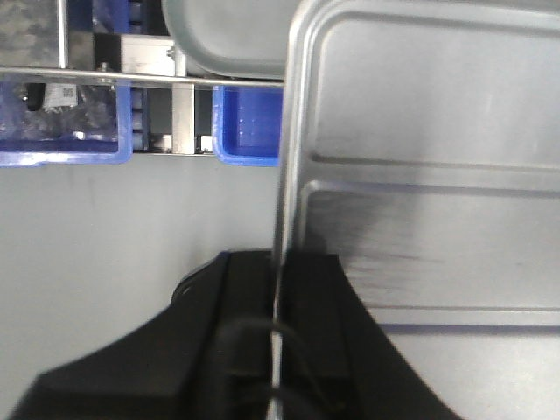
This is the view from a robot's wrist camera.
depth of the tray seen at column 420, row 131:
12.5 centimeters
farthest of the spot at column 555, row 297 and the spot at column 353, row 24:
the spot at column 555, row 297
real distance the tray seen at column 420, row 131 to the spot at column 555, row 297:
7.5 centimeters
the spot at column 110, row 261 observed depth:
93.4 centimeters
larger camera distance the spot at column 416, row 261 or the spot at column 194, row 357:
the spot at column 416, row 261
